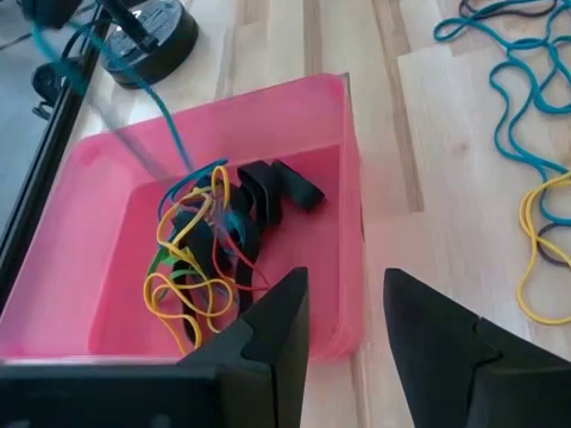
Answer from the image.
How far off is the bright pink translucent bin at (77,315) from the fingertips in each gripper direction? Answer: Left 20 cm, down 13 cm and forward 17 cm
